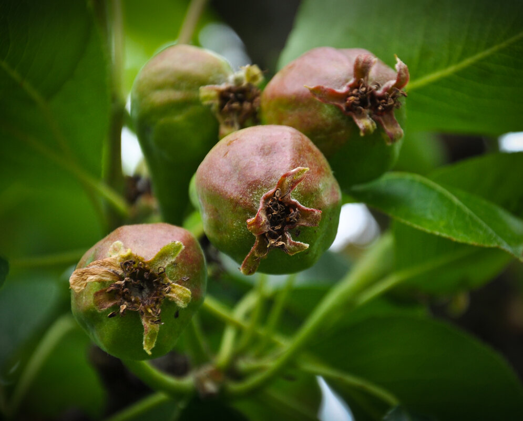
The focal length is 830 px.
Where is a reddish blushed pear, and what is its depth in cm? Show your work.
Pixel: (268, 199)
Edges: (229, 134), (309, 266)
Span in pixels = sqrt((309 - 229)^2 + (266 - 134)^2) = 154 px
Real span: about 2.3 cm
Depth = focal length * real span / span in pixels = 830 * 2.3 / 154 = 12.4 cm
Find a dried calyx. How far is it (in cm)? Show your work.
Pixel: (134, 285)
Edges: (74, 270), (190, 299)
Span in pixels = sqrt((190 - 74)^2 + (299 - 270)^2) = 120 px
Real span: about 1.7 cm
Depth = focal length * real span / span in pixels = 830 * 1.7 / 120 = 11.8 cm
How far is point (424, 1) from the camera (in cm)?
16.3
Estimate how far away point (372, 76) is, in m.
0.138
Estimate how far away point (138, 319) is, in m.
0.122
